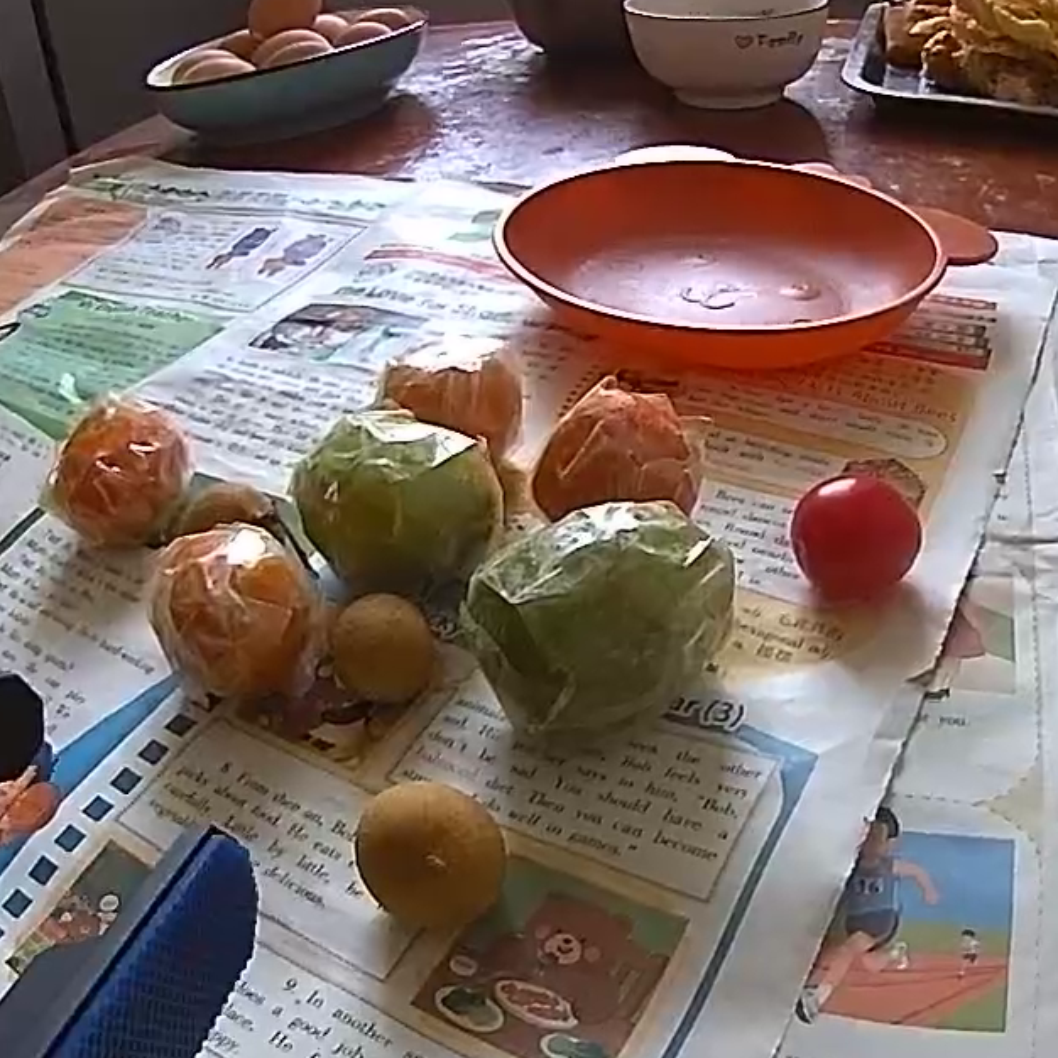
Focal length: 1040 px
After a left-right flip of the picture, where would the small brown round fruit at (431, 852) sit relative to the wrapped green fruit at (600, 614): right or left?
(1) right (2) left
1
Is it accurate to tell a viewer of this photo that the red tomato at (856, 536) sits on the left side of the wrapped green fruit at (600, 614)?
(1) yes (2) no
2
If the red tomato at (856, 536) is handed over to where the small brown round fruit at (431, 852) sits, which way does it travel in the image, right or left?
(1) right (2) left
2
Stitching this image onto the left end of a panorama, would the white bowl at (724, 43) sit nearer the stitch line than the far edge?
(1) no (2) yes
2
Splitting the image down the middle, would the left piece hold less or more of the white bowl at (724, 43) than the right piece?
(1) more (2) less
2
